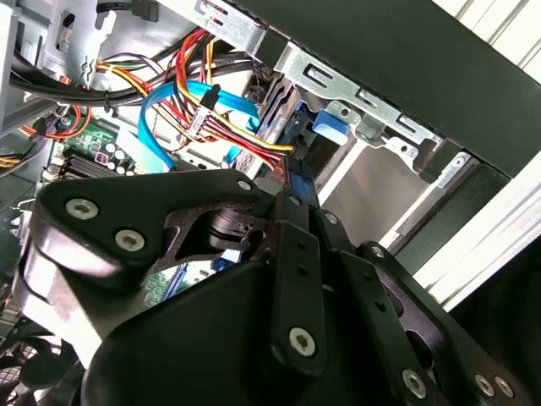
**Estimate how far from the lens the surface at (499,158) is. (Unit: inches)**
about 5.9 in

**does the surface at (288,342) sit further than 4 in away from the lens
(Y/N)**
N

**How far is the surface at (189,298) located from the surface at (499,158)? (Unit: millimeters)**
about 149 mm

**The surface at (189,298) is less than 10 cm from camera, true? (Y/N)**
Y

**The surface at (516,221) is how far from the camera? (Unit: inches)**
about 14.9 in

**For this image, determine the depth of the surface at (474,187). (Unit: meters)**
about 0.157 m

